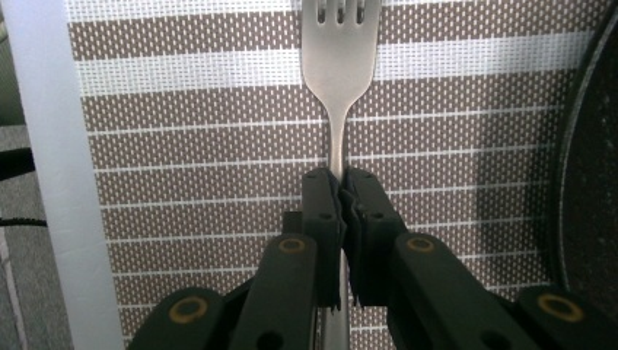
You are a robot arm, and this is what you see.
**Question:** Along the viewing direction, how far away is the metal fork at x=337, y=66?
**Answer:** 99 mm

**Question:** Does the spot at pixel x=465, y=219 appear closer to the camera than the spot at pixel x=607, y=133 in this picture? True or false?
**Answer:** false

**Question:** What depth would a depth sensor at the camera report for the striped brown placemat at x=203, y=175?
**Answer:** 109 mm

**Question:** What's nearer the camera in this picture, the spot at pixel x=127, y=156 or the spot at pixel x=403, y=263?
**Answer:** the spot at pixel x=403, y=263

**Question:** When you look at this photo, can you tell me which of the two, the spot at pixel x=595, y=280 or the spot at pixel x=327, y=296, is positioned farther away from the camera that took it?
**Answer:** the spot at pixel x=595, y=280

